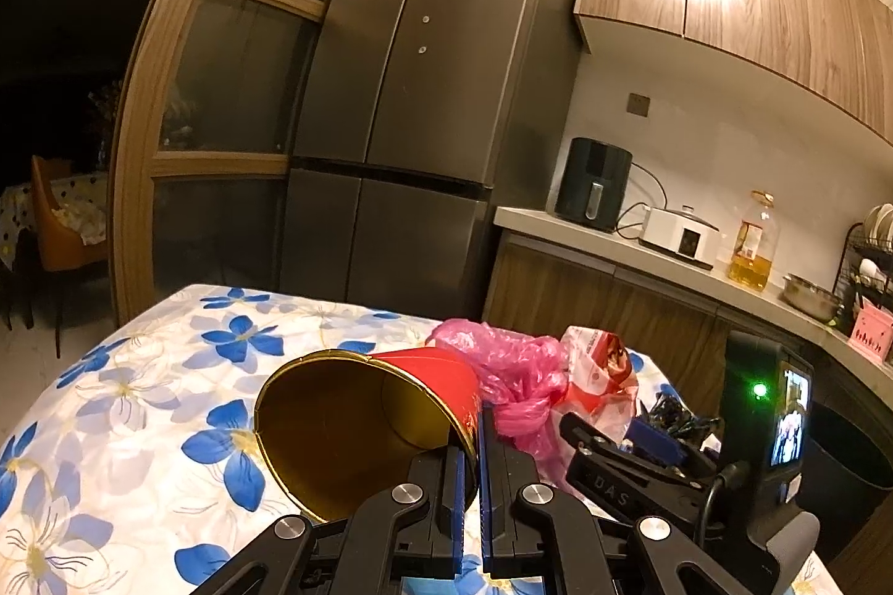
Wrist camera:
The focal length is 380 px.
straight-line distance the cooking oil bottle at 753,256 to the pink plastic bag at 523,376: 118.1 centimeters
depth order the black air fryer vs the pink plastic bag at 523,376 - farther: the black air fryer
